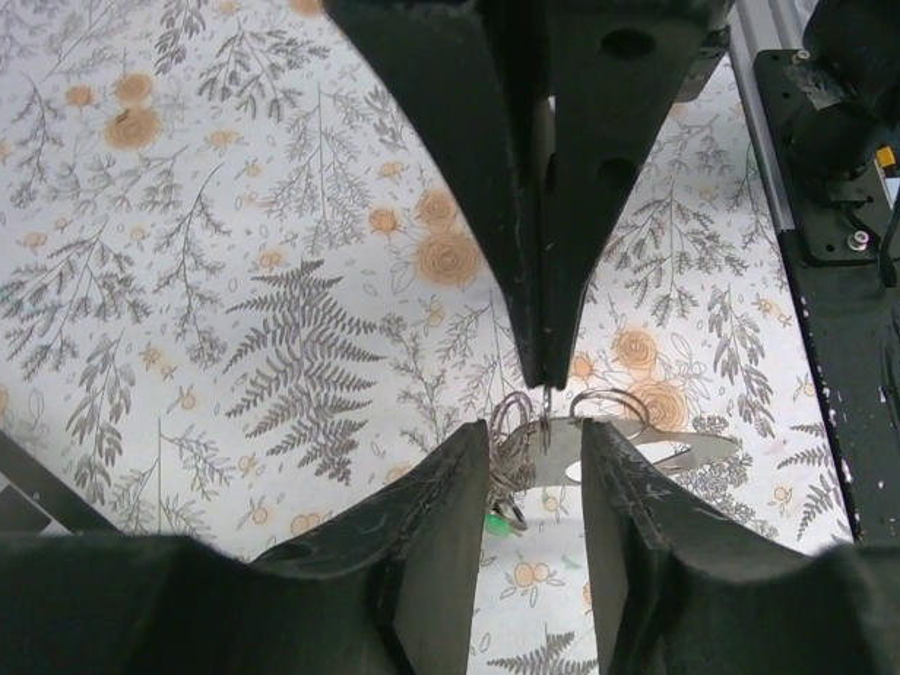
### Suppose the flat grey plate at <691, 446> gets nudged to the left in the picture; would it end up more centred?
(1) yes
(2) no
(1)

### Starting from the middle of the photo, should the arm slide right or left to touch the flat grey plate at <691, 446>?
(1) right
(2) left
(1)

